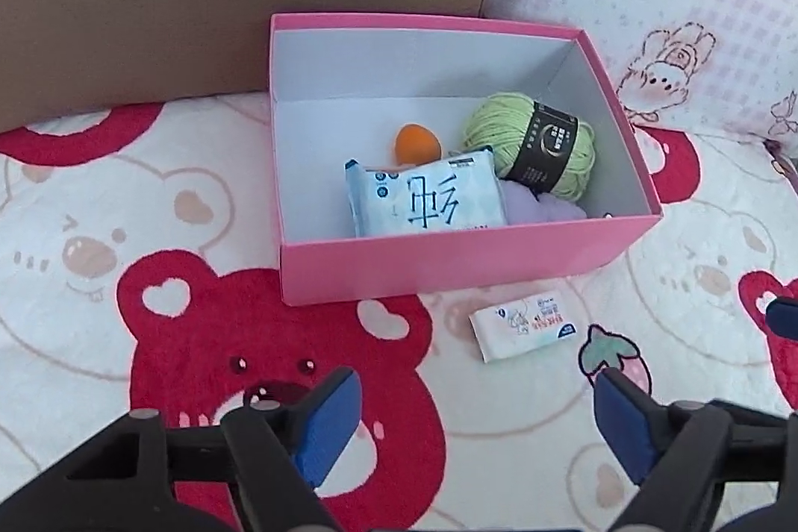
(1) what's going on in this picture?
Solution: a gripper is reaching over a bear-patterned blanket with an open pink box holding a few things and a small packet lying in front of it.
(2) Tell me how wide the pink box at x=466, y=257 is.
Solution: 30.9 centimeters.
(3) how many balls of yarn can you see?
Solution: just one
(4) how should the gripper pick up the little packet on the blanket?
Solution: pinch it gently across its narrow side
